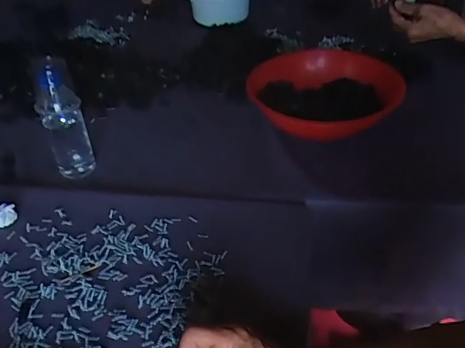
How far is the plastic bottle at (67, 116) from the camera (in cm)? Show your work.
Edge pixels: (39, 58), (86, 175)
Real size ≈ 19.3 cm
Size in the image = √((86 - 39)² + (175 - 58)²) = 126 px
Focal length ≈ 440 px
Depth = focal length × real size / size in the image = 440 × 19.3 / 126 = 67.4 cm
